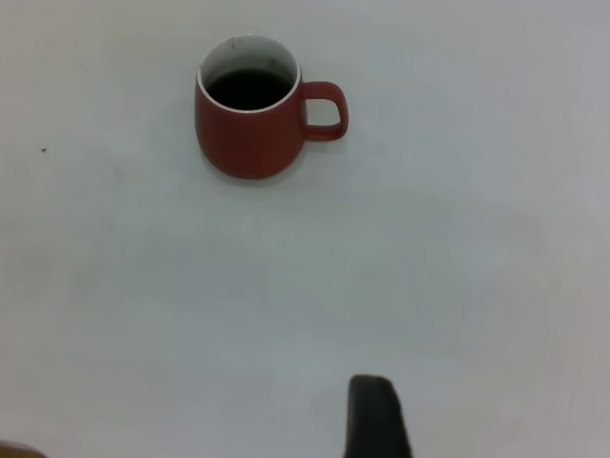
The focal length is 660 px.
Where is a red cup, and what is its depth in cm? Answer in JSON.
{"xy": [250, 144], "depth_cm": 52.5}
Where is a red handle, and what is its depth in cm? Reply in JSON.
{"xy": [313, 89], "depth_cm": 54.4}
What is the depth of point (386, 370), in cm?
49.5
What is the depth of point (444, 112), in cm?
61.3
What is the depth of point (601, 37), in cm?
65.8
